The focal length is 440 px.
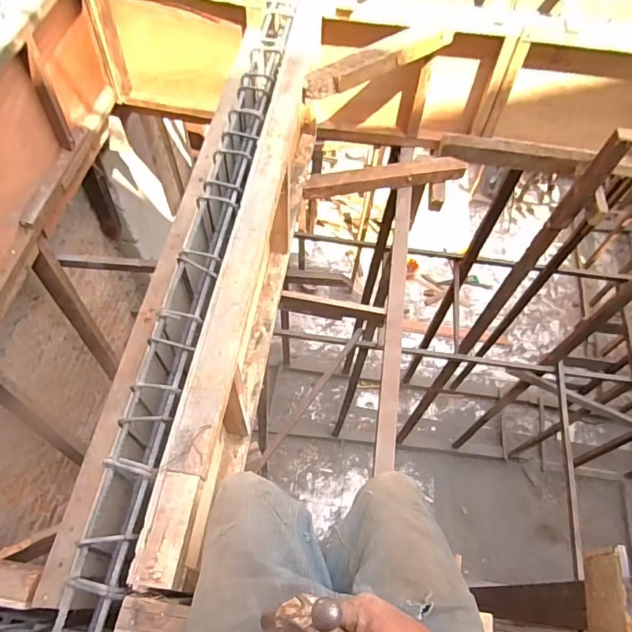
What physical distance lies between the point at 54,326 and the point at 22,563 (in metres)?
1.16

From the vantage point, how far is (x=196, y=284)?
1.09 meters

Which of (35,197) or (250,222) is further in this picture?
(35,197)

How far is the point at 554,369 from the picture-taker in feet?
8.47

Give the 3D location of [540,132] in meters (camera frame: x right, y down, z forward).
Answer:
(0.779, -0.609, 1.682)

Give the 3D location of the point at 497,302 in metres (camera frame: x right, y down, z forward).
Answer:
(0.904, -0.037, 2.259)

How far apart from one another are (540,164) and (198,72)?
1.27 metres

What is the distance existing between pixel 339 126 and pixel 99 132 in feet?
2.80

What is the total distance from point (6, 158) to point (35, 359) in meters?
0.87

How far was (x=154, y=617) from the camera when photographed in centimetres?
53.4

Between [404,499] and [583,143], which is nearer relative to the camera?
[404,499]

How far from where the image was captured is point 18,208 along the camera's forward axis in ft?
4.49

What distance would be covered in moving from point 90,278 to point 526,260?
6.642 ft

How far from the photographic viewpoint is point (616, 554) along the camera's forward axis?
0.97m

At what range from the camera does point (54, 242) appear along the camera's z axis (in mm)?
1904

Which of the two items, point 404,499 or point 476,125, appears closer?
point 404,499

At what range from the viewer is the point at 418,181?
1662 mm

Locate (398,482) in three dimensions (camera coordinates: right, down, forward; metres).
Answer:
(0.121, 0.251, 0.618)

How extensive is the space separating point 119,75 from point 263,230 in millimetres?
1169

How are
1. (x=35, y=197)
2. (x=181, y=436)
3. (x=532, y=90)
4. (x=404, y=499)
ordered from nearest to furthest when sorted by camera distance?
(x=404, y=499), (x=181, y=436), (x=35, y=197), (x=532, y=90)

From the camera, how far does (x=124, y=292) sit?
2477mm

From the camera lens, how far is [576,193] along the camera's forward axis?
5.602ft

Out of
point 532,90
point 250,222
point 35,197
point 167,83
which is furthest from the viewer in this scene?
point 167,83
